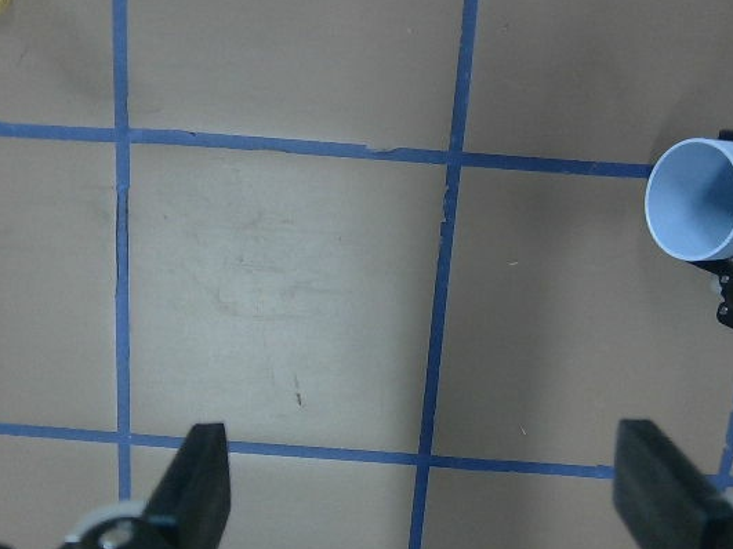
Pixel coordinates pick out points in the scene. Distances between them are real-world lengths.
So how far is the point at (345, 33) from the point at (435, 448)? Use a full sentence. The estimated distance from the point at (435, 448) to the point at (345, 33) is 0.317 metres.
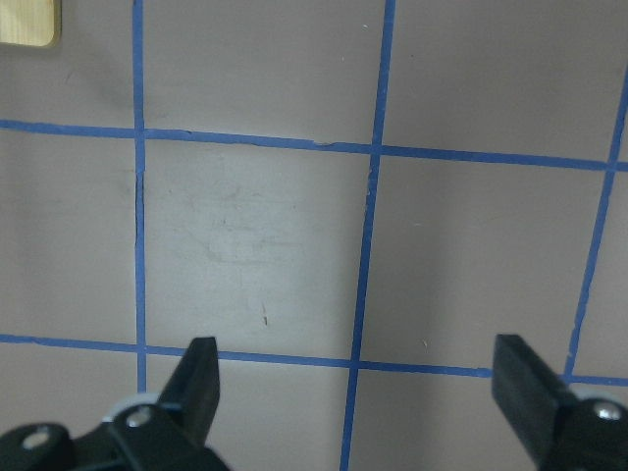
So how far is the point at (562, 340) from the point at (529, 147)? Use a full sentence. The estimated distance from the point at (529, 147) to the point at (562, 340) is 0.216 metres.
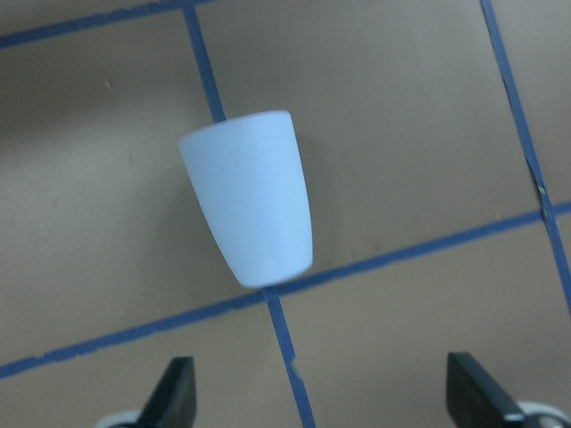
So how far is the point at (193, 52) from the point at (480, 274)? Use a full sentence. The estimated distance from the point at (480, 274) to the point at (193, 52) is 0.289 metres.
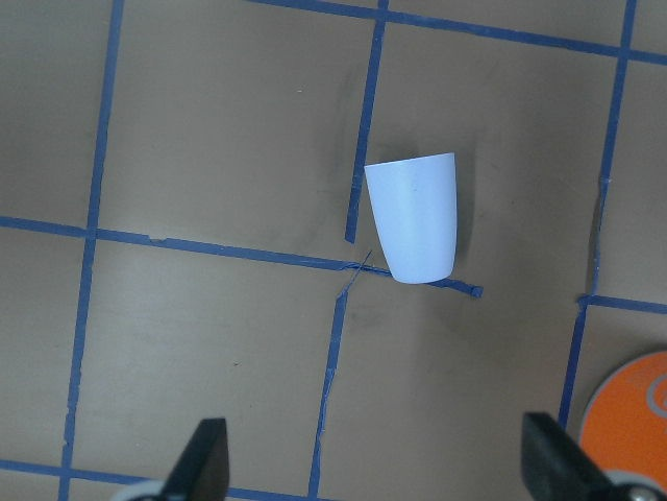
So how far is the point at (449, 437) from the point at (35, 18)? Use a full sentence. The estimated distance from the point at (35, 18) to the point at (449, 437) is 0.558 metres.
